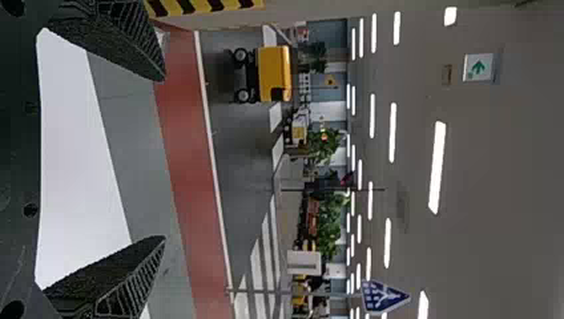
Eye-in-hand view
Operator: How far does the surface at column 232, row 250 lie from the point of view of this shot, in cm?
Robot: 363.2 centimeters.
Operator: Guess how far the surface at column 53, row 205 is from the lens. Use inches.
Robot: It's about 13.7 inches away.
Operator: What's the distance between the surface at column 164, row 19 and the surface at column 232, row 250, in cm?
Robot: That's roughly 269.3 centimeters.
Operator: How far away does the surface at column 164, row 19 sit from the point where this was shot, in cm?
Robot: Roughly 203.2 centimeters from the viewpoint.
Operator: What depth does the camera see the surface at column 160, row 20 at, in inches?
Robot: It's roughly 80.0 inches from the lens.
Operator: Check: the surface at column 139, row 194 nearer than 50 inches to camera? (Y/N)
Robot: N
